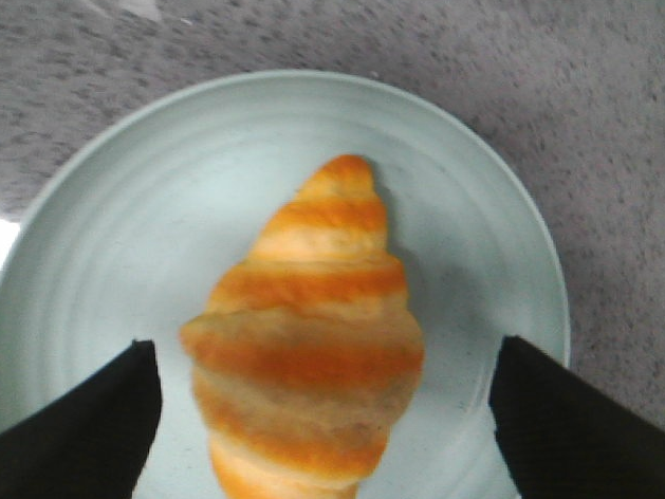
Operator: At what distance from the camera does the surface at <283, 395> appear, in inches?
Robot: about 6.6in
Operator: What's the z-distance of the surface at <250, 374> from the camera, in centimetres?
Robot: about 16.5cm
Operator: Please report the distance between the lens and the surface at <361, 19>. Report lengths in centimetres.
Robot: about 20.1cm
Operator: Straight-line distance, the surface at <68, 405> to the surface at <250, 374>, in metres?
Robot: about 0.080m
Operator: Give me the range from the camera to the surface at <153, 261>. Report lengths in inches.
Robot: about 7.5in
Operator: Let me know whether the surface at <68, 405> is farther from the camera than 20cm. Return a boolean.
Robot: false
